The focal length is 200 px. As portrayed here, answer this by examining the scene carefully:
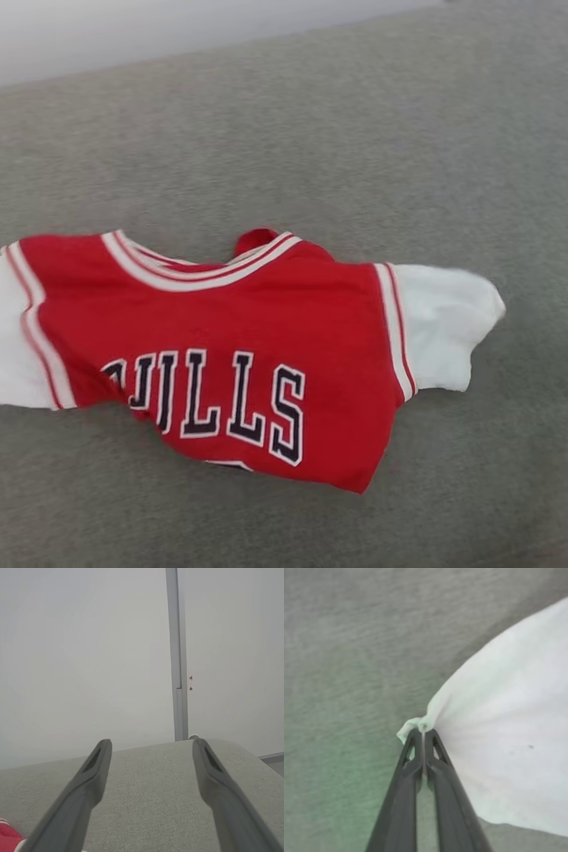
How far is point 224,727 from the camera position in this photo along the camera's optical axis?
793mm

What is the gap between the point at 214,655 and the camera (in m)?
0.699

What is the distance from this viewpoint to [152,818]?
0.883ft

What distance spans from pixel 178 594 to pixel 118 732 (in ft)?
1.455

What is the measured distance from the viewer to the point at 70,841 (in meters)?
0.059

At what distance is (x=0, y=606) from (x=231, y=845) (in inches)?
25.91

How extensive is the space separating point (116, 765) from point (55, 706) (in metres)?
0.305

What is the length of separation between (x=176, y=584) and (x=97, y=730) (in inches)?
18.99

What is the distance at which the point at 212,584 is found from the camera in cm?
63.0

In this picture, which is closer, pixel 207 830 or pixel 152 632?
pixel 207 830

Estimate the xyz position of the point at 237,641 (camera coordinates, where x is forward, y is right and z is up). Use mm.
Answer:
(696, 330, 238)

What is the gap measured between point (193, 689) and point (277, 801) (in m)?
0.487

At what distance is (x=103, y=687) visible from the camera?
1.996 ft

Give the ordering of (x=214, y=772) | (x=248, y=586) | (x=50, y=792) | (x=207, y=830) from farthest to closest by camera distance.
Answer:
(x=248, y=586) → (x=50, y=792) → (x=207, y=830) → (x=214, y=772)

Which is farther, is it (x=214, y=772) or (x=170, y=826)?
(x=170, y=826)

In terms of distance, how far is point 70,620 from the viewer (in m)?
0.546

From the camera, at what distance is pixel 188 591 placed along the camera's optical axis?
622 mm

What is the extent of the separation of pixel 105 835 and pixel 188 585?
2.224ft

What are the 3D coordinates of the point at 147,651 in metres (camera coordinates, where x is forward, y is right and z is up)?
(0.602, 0.016, 0.172)

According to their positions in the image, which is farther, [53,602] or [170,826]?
[53,602]

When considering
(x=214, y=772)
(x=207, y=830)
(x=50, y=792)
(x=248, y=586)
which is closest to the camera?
(x=214, y=772)

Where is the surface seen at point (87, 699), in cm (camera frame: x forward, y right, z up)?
(61.0, -16.3, 2.9)

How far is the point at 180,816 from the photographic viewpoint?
0.269m
